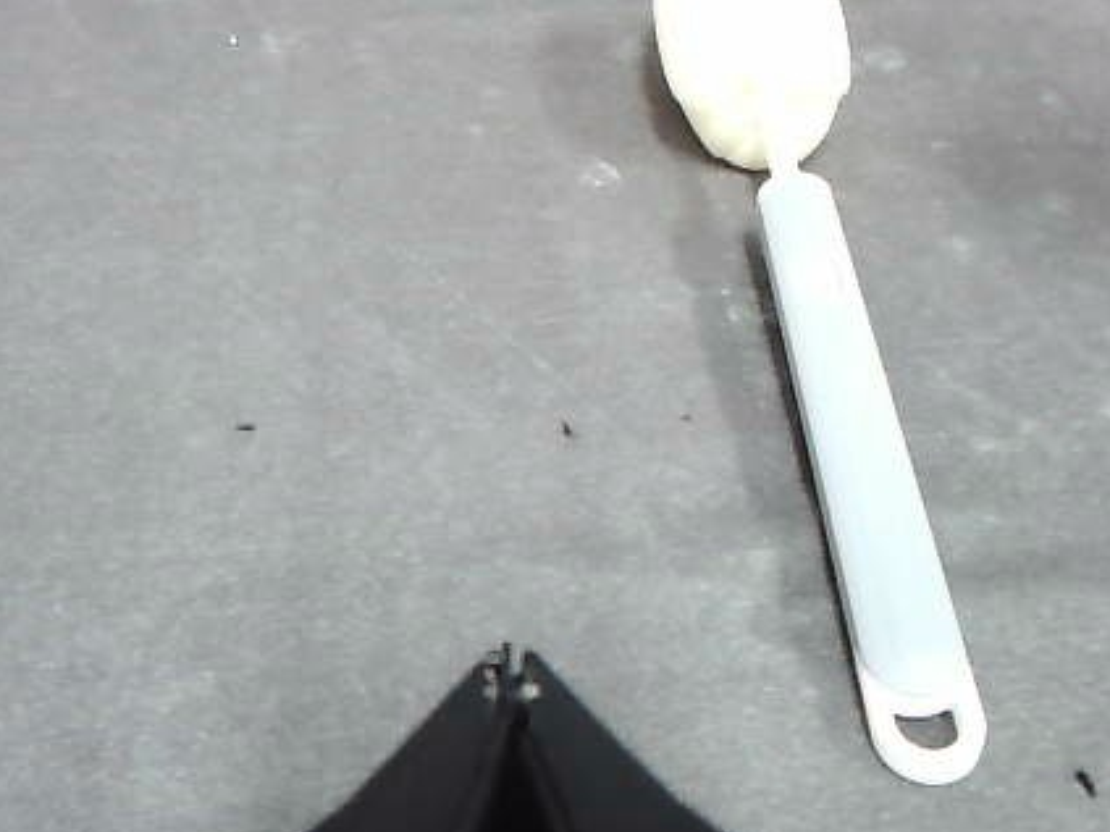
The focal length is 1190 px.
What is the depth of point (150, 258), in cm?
31.4
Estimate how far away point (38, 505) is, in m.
0.25
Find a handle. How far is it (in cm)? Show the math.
Pixel: (901, 620)
Opposite edges: (820, 488), (909, 464)
Span in pixels = √((909 − 820)² + (488 − 464)²) = 92 px
Actual span ≈ 1.8 cm
Distance from the camera = focal length × actual span / span in pixels = 1190 × 1.8 / 92 = 23.3 cm
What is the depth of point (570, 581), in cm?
23.9
